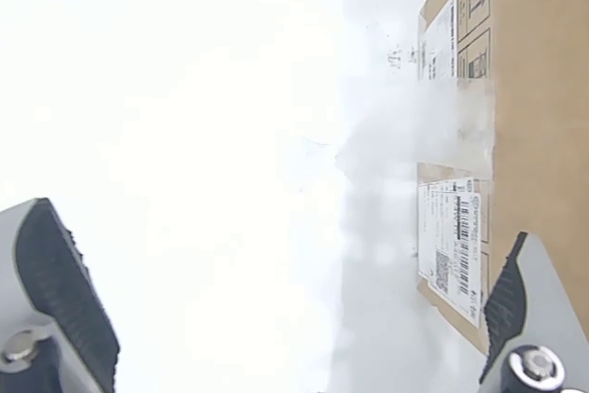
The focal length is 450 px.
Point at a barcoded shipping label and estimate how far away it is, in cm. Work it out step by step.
Pixel: (447, 216)
Edge pixels: (449, 180), (449, 304)
Apparent span = 304 - 180 = 124 px
Real span ≈ 8.3 cm
Distance = focal length * real span / apparent span = 450 * 8.3 / 124 = 30.1 cm
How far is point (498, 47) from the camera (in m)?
0.213
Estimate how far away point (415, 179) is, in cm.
38.2
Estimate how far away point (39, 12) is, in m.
0.381
